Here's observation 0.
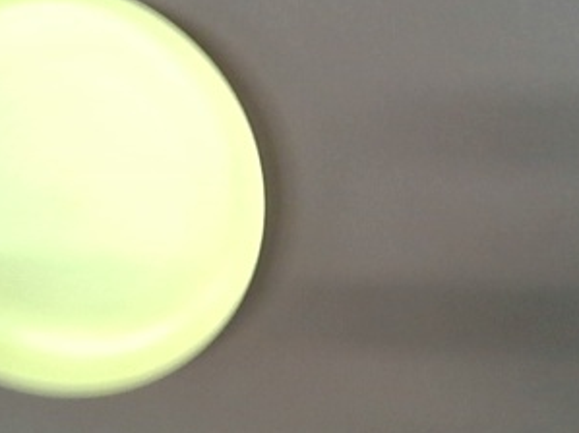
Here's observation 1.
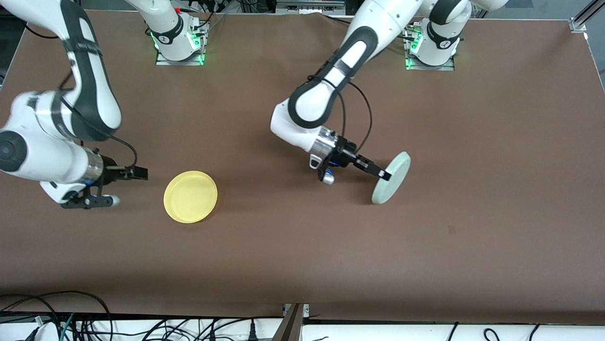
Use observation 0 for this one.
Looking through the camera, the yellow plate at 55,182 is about 0.336 metres away.
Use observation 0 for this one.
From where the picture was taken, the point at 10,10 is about 0.312 metres away.
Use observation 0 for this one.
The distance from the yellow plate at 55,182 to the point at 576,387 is 0.259 metres.
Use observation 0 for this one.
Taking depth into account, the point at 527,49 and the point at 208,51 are 0.135 metres apart.
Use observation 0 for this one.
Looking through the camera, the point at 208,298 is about 0.339 metres away.
